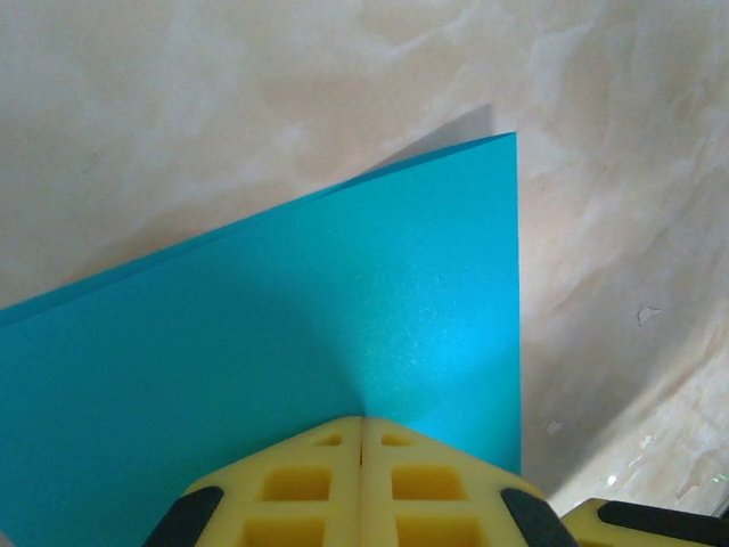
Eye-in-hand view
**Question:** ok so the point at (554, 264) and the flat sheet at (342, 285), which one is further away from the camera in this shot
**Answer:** the point at (554, 264)

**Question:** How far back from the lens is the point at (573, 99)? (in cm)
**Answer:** 10.1 cm

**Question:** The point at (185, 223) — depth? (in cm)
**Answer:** 6.3 cm

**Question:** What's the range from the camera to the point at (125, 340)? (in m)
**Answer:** 0.063 m

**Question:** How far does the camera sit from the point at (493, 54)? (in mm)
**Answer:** 84 mm

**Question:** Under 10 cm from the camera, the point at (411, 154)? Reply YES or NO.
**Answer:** YES

